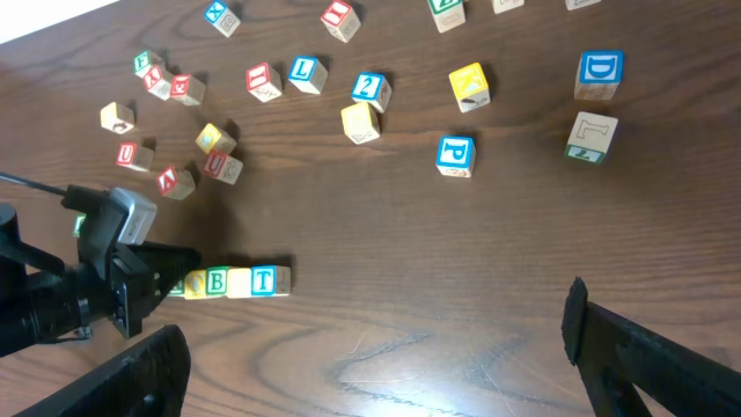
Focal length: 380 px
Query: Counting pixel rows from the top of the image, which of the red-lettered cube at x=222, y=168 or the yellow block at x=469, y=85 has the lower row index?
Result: the yellow block
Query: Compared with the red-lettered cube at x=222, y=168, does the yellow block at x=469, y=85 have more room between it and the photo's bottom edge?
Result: yes
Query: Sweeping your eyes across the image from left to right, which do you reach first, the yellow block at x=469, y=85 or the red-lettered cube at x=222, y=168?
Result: the red-lettered cube
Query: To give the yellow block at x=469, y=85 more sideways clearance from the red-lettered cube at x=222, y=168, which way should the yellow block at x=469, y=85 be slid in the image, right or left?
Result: right
